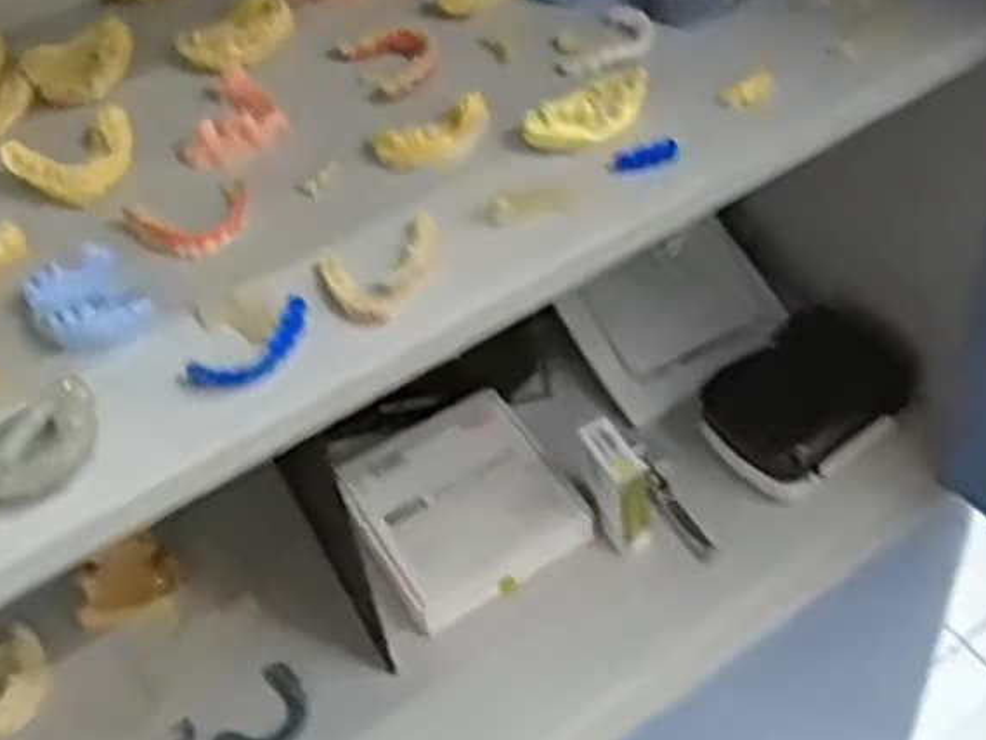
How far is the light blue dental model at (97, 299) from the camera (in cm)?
55.2
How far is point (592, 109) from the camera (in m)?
0.608
